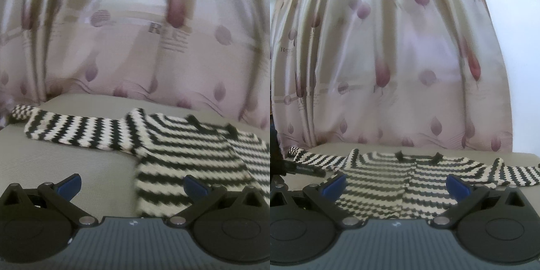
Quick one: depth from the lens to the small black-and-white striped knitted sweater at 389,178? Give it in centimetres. About 41 centimetres.
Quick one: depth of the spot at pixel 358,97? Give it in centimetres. About 77 centimetres.
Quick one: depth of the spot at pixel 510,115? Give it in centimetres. About 57 centimetres.
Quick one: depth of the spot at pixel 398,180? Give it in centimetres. About 40 centimetres.
